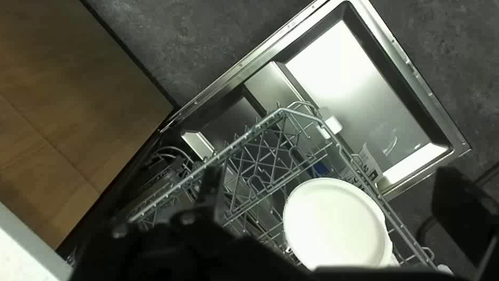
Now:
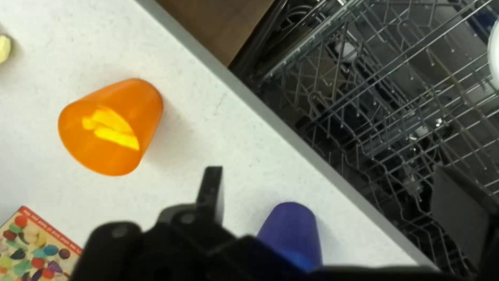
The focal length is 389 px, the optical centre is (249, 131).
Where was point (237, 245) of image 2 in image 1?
on the gripper
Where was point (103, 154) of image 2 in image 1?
out of view
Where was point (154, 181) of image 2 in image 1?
out of view
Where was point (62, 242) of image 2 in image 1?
out of view
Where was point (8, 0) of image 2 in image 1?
out of view
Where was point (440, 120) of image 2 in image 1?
hidden
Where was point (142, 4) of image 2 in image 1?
out of view
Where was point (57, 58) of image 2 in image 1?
out of view
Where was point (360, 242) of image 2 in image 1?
out of view
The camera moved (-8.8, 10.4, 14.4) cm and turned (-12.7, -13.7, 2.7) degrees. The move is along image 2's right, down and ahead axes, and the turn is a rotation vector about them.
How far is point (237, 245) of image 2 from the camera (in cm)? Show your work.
Match in image 1: it moves with the camera, so can't triangulate
Estimated depth ≈ 9.6 cm
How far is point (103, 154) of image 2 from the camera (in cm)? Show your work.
Match in image 1: out of view, so can't triangulate
Estimated depth ≈ 36.4 cm
